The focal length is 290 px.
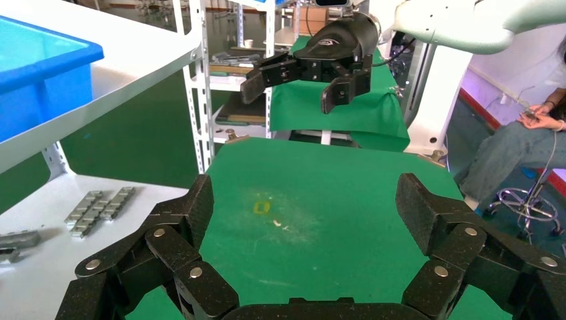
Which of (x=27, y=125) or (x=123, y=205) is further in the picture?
(x=123, y=205)

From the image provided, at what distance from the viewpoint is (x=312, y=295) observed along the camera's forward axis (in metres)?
0.45

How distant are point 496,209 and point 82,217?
2211 millimetres

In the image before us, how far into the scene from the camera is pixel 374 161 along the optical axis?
77.2 cm

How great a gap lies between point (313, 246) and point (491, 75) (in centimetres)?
333.0

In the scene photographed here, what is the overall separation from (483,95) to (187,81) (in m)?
2.98

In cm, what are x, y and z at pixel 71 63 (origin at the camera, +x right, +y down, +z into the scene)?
(-22.9, -10.9, 31.1)

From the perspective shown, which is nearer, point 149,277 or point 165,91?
point 149,277

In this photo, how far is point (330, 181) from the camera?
687mm

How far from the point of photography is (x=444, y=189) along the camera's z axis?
68.4 cm

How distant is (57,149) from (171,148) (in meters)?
1.48

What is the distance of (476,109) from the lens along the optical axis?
3.08 m

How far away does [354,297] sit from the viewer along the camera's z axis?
1.466 ft

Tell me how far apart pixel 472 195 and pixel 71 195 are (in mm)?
1896

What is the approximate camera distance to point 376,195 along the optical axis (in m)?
0.65

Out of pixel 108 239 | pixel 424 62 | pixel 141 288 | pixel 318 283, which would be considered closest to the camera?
pixel 141 288

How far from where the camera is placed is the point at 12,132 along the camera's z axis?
28.1 centimetres

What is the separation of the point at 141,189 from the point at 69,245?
0.22 metres

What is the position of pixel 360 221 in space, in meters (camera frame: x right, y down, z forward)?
(0.155, 0.116, 0.585)

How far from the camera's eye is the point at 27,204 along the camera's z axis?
0.76m

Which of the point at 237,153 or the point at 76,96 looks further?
the point at 237,153

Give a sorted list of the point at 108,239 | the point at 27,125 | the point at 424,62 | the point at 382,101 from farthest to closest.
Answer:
the point at 424,62 > the point at 382,101 > the point at 108,239 > the point at 27,125

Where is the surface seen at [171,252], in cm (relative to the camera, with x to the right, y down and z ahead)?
(-3.8, 3.0, 9.8)
